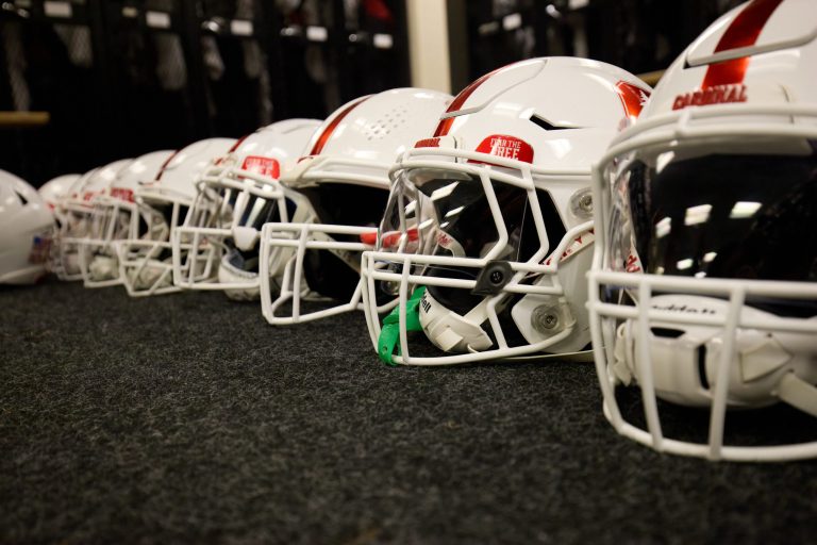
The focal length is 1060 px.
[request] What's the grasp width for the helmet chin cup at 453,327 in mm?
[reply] 67 mm
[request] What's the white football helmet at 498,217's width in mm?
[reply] 184 mm
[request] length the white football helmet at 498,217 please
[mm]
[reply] 289 mm
